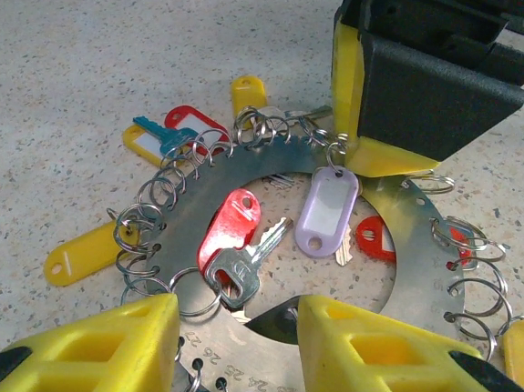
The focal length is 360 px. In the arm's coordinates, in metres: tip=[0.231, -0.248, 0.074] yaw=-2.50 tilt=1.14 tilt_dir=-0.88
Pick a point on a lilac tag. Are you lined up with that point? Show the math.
Lilac tag: pixel (327, 210)
Spot straight below the gripper: (250, 360)
Error right in the image ≈ 0.039 m
Error up in the image ≈ 0.066 m
Image right, in the arm's axes = (cos(yaw), sin(yaw)) = (cos(-2.50), sin(-2.50)) = (-0.801, -0.598)
Image up, in the arm's axes = (-sin(yaw), cos(yaw)) = (0.598, -0.801)
Move = error right × image right + error up × image up = 0.039 × (-0.801, -0.598) + 0.066 × (0.598, -0.801) = (0.008, -0.076) m
Target = tip + move = (0.231, -0.248) + (0.008, -0.076) = (0.239, -0.324) m
Distance to move = √(0.008² + (-0.076)²) = 0.076 m
Lined up (within 0.02 m)? 0.076 ≥ 0.02, so no
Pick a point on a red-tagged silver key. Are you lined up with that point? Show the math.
Red-tagged silver key: pixel (245, 268)
Spot straight below the gripper: (250, 360)
Error right in the image ≈ -0.001 m
Error up in the image ≈ 0.037 m
Image right, in the arm's axes = (cos(yaw), sin(yaw)) = (cos(-2.50), sin(-2.50)) = (-0.801, -0.598)
Image up, in the arm's axes = (-sin(yaw), cos(yaw)) = (0.598, -0.801)
Move = error right × image right + error up × image up = -0.001 × (-0.801, -0.598) + 0.037 × (0.598, -0.801) = (0.023, -0.029) m
Target = tip + move = (0.231, -0.248) + (0.023, -0.029) = (0.254, -0.277) m
Distance to move = √(0.023² + (-0.029)²) = 0.037 m
Lined up (within 0.02 m)? 0.037 ≥ 0.02, so no
